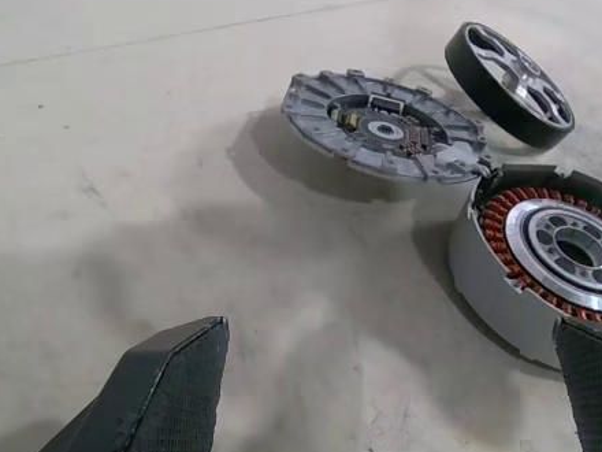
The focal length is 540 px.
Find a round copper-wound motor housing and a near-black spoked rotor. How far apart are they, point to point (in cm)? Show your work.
Round copper-wound motor housing: at (573, 260), depth ≈ 16.0 cm
Near-black spoked rotor: at (508, 82), depth ≈ 22.0 cm
Gap in the image plane ≈ 7.6 cm
Depth gap = 22.0 - 16.0 = 6.0 cm
Straight-line distance = sqrt(gap in the image plane^2 + depth gap^2) = sqrt(7.6^2 + 6.0^2) = 9.7 cm
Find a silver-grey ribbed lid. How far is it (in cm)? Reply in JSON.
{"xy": [379, 122], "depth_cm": 18.8}
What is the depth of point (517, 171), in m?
0.177
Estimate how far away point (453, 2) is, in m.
0.340
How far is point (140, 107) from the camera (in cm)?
18.5
